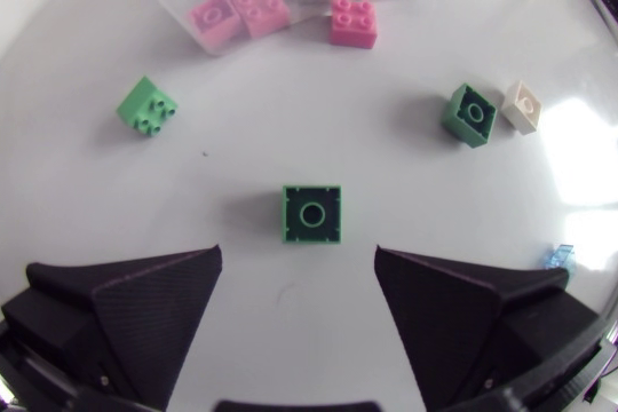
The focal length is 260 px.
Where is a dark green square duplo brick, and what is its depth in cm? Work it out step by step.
Location: (311, 201)
Endpoints: (283, 214), (340, 214)
Span in pixels = 340 − 283 = 57 px
True span ≈ 3.0 cm
Distance = focal length × true span / span in pixels = 260 × 3.0 / 57 = 13.7 cm
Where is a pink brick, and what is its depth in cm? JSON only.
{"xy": [351, 13], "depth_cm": 14.9}
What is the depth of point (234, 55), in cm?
17.0
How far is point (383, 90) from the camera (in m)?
0.164
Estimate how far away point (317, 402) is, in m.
0.147
